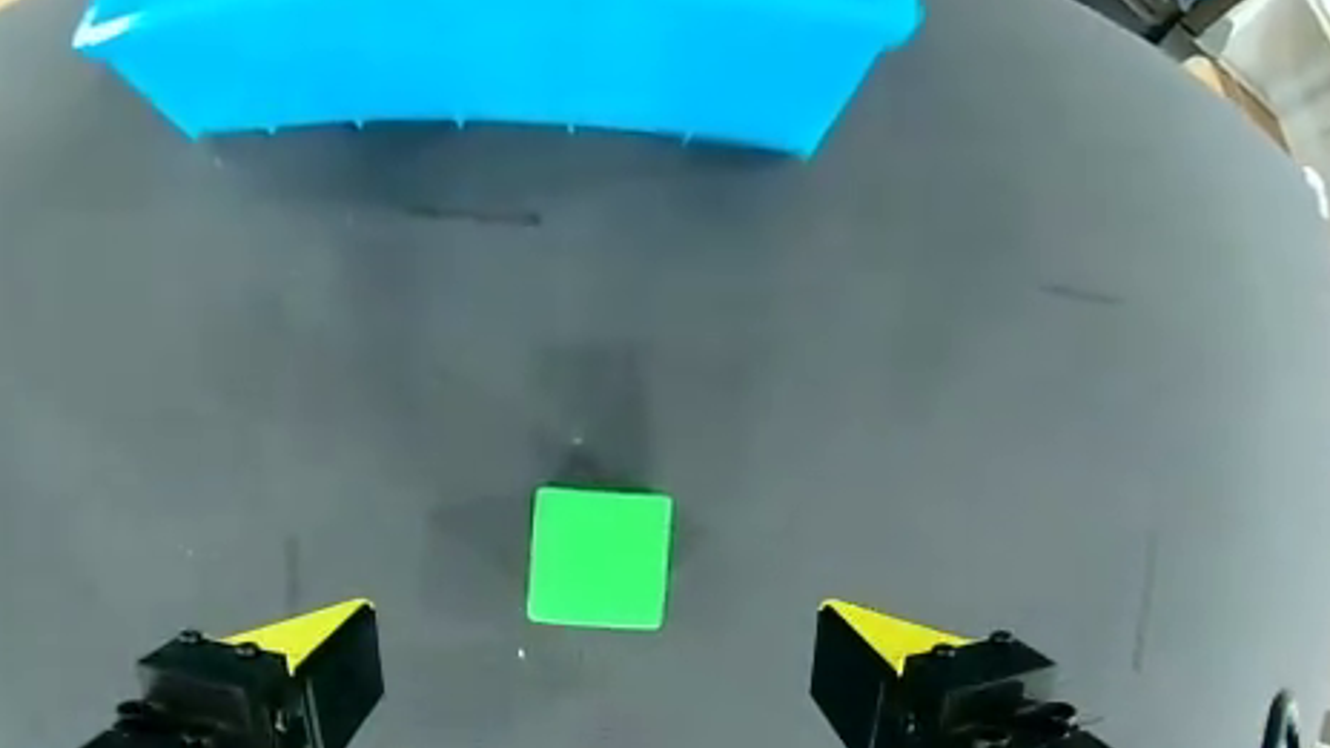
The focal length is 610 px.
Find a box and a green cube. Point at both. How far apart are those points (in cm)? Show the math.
Box: at (494, 15), depth ≈ 11.5 cm
Green cube: at (597, 560), depth ≈ 12.2 cm
Gap in the image plane ≈ 12.2 cm
Depth gap = 12.2 − 11.5 = 0.7 cm
Total distance = √(gap in the image plane² + depth gap²) = √(12.2² + 0.7²) = 12.2 cm
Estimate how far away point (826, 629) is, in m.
0.106
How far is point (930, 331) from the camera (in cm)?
16.1
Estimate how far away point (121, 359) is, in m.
0.149
